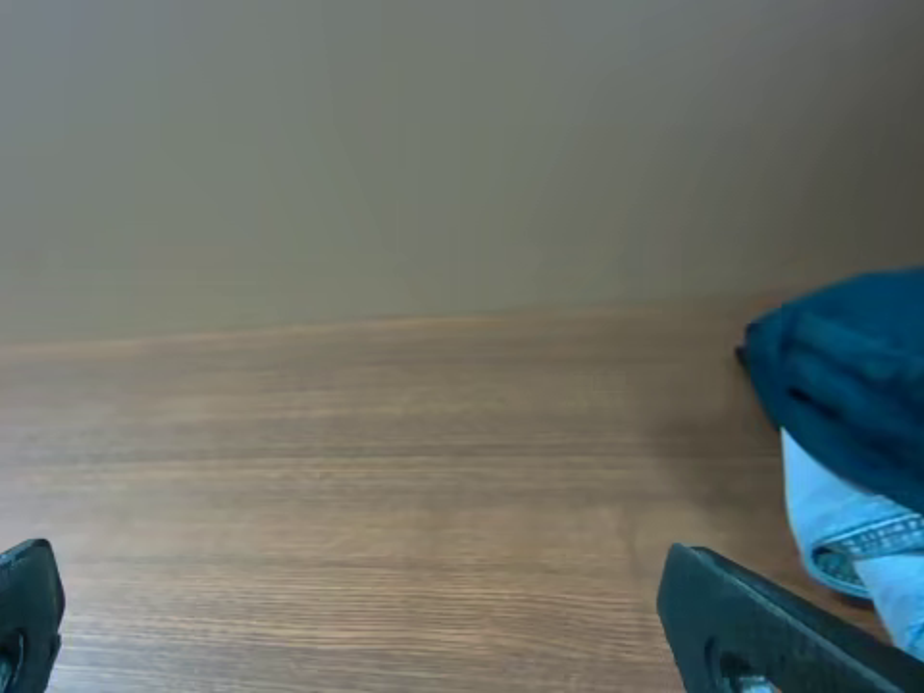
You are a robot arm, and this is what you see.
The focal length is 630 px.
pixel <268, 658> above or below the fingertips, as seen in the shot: Below.
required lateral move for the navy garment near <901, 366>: Right.
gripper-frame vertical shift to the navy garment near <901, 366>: Down 5 cm.
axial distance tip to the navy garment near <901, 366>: 17 cm.
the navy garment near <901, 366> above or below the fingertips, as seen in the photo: Above.
